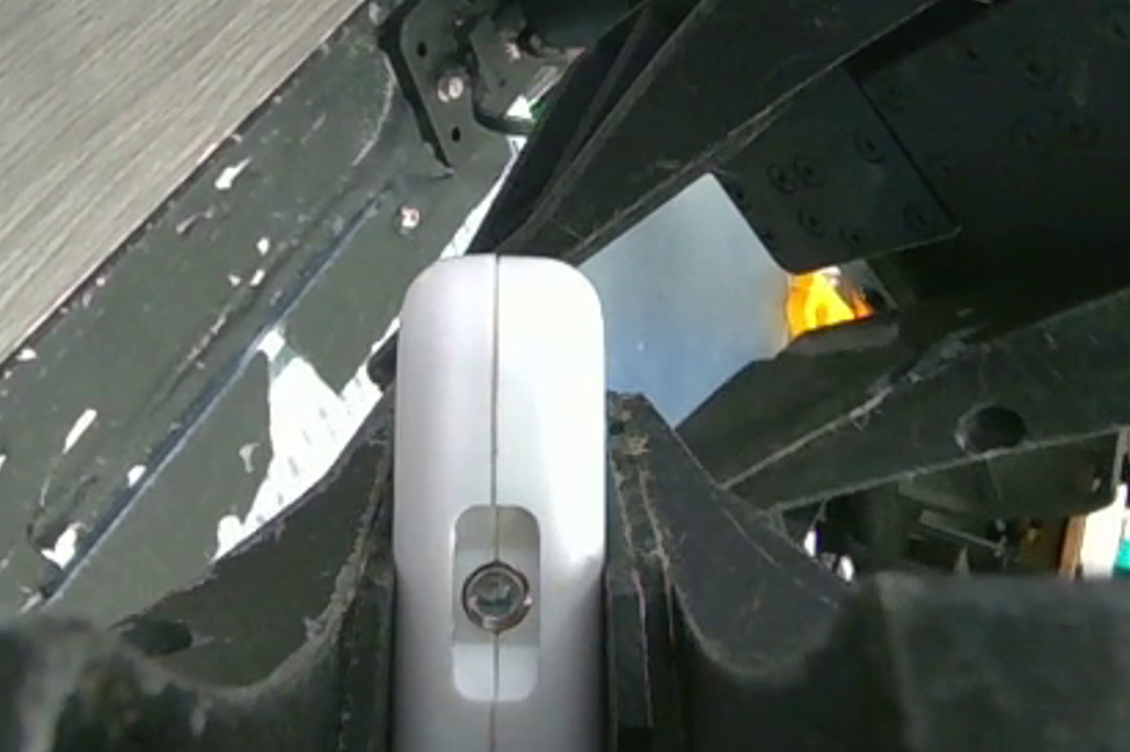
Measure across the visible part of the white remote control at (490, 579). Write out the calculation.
True span ≈ 1.5 cm
Edges: (399, 579), (600, 580)
Apparent span = √((600 - 399)² + (580 - 579)²) = 201 px
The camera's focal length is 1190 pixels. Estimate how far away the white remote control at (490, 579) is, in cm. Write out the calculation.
Depth = focal length · true span / apparent span = 1190 · 1.5 / 201 = 8.9 cm
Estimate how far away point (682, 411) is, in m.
0.72
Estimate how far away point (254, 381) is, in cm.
40.1
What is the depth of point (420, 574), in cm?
8.7
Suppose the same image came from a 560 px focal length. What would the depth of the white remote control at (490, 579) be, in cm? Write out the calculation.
Depth = focal length · true span / apparent span = 560 · 1.5 / 201 = 4.2 cm
